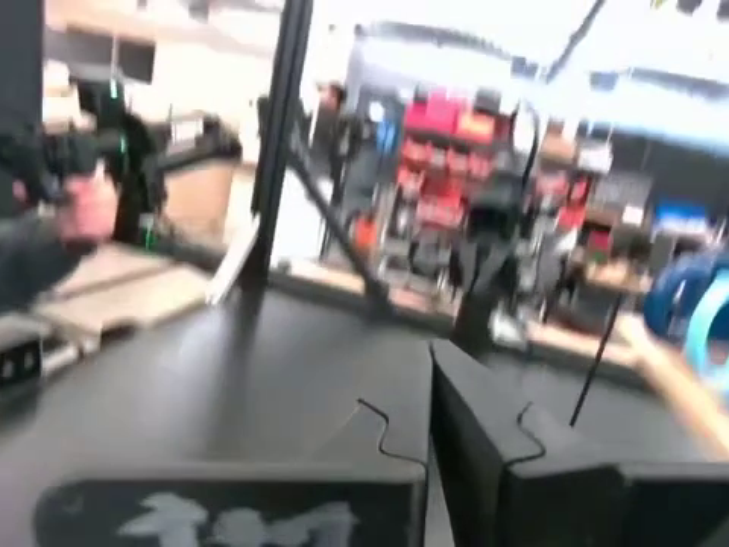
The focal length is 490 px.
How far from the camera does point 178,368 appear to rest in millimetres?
497

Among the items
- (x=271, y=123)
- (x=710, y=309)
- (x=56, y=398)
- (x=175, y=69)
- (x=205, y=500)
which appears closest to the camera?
(x=205, y=500)

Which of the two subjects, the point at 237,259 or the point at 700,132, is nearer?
the point at 237,259

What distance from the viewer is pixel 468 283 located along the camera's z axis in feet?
1.805

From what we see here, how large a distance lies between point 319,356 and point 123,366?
8.39 inches

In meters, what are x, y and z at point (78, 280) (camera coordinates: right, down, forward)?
(-0.387, 0.009, 0.672)

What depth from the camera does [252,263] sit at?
0.801 m

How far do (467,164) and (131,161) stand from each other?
2006 mm

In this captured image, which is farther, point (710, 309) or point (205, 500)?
point (710, 309)

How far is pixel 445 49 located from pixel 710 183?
230.6cm

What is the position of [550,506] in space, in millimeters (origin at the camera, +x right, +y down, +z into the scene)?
(18, 22, 46)

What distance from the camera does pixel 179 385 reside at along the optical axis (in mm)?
470

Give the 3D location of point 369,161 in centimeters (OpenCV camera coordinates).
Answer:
(4.4, -85.1, 375.4)

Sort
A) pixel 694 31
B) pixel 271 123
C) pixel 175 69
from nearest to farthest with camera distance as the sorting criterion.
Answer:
pixel 271 123 → pixel 694 31 → pixel 175 69

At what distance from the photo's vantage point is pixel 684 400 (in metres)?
0.299

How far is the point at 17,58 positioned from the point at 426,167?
1.964m

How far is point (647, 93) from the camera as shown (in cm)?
365.3

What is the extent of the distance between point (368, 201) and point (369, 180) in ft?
0.534

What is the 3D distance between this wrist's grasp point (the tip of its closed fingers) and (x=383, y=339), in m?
0.581

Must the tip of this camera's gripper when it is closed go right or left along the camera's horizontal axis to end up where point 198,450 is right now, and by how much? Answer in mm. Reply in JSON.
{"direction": "left", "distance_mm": 143}

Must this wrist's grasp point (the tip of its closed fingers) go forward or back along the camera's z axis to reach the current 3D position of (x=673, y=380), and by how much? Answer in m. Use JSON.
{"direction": "forward", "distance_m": 0.216}

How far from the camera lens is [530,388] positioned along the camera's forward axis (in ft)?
2.046

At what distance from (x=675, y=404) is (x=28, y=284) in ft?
2.194

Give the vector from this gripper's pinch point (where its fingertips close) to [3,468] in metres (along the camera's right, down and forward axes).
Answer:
(-0.251, 0.109, 0.218)

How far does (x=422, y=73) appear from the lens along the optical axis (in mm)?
3959

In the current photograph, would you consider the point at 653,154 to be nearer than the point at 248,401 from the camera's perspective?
No

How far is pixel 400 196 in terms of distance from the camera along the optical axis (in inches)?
104.29
